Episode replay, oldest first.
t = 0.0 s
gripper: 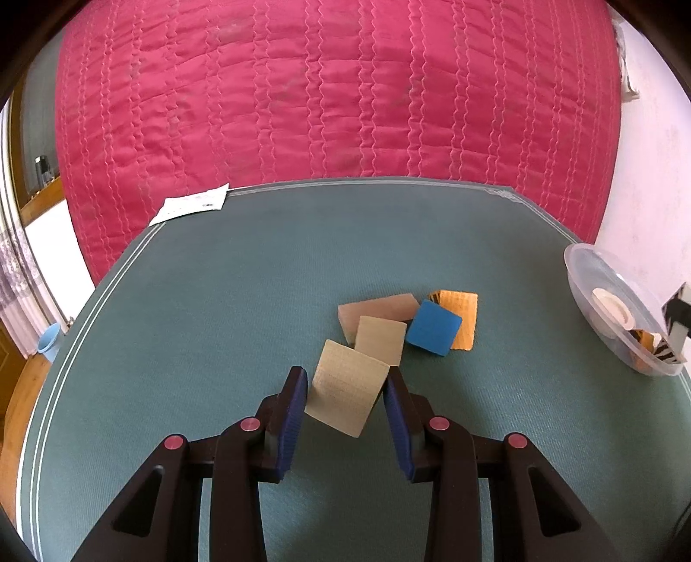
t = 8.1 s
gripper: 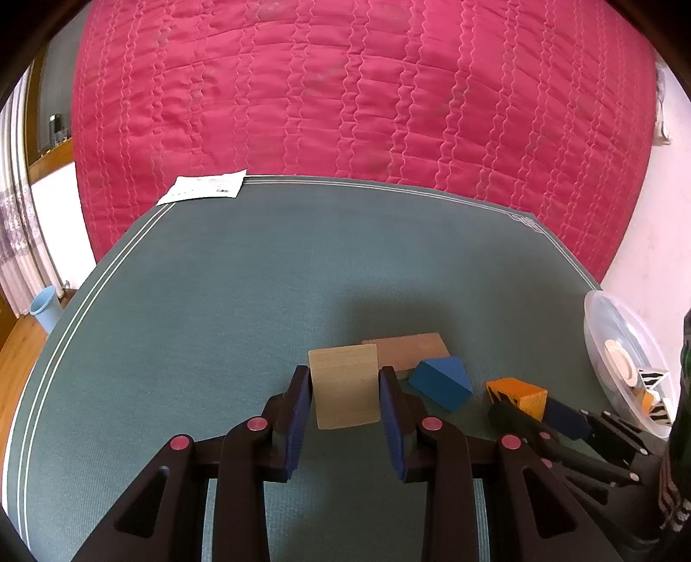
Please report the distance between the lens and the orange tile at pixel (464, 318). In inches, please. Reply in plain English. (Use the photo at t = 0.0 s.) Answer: The orange tile at pixel (464, 318) sits about 6.9 inches away.
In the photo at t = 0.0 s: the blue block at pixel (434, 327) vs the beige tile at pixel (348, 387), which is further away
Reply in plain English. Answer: The blue block is farther.
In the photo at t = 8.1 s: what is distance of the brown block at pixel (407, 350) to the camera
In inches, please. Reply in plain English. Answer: The brown block at pixel (407, 350) sits about 6.8 inches away.
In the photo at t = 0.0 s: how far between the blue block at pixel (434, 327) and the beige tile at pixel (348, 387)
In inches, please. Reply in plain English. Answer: Somewhere around 3.1 inches.
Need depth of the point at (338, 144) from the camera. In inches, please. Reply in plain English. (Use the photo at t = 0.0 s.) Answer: Maybe 17.8 inches.
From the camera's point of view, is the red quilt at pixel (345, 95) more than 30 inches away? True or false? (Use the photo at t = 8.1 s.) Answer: false
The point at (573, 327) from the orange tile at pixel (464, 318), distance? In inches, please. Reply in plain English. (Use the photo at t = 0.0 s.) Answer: ~5.5 inches
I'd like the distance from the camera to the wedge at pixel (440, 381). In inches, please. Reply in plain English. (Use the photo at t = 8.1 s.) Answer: Its depth is about 5.9 inches.
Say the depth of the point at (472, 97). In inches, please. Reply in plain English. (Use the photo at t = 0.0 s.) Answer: 15.3 inches from the camera.
